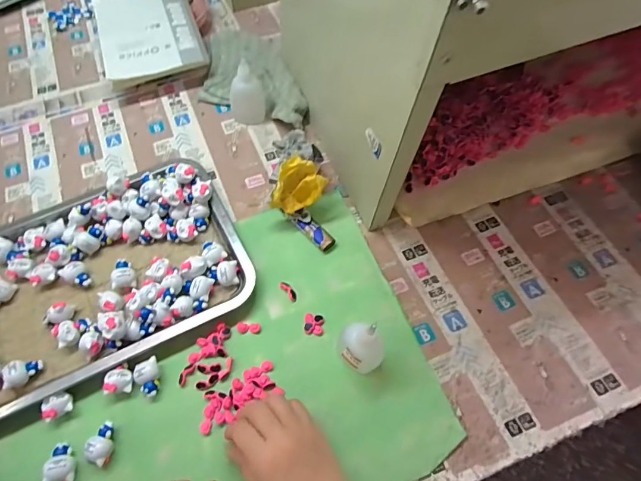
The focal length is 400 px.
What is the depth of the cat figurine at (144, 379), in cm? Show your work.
Edge pixels: (151, 356), (151, 398)
True size ~ 4.1 cm
Size in the image = 398 - 356 = 42 px
Distance = focal length * true size / size in the image = 400 * 4.1 / 42 = 39.0 cm
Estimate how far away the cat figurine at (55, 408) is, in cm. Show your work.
Edge pixels: (40, 414), (73, 398)
True size ~ 3.4 cm
Size in the image = sqrt((73 - 40)**2 + (414 - 398)**2) = 37 px
Distance = focal length * true size / size in the image = 400 * 3.4 / 37 = 36.8 cm
